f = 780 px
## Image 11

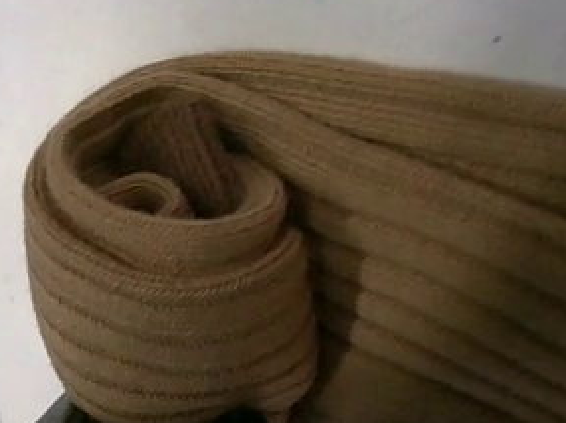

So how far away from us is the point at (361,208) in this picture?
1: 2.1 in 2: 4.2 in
2
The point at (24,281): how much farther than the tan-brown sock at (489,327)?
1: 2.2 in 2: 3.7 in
2
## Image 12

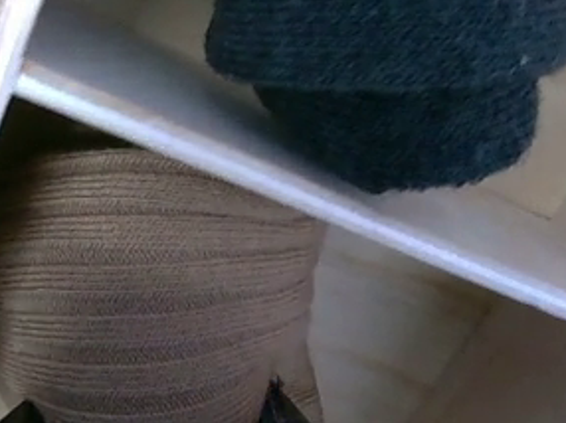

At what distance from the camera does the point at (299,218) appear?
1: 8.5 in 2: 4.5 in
2
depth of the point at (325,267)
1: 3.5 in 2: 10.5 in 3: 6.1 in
3
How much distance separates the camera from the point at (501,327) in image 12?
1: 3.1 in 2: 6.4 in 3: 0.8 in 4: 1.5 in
2
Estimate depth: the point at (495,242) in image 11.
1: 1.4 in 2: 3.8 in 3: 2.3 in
2
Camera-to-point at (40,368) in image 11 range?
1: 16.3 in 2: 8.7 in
2
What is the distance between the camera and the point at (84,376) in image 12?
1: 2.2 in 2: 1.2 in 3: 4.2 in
3
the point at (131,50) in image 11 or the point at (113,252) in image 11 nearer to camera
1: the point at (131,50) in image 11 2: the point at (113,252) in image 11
2
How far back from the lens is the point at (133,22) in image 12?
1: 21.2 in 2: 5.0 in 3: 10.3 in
2
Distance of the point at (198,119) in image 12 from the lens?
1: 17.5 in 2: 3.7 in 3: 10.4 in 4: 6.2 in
2
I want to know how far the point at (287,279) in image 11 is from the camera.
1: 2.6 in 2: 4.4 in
2
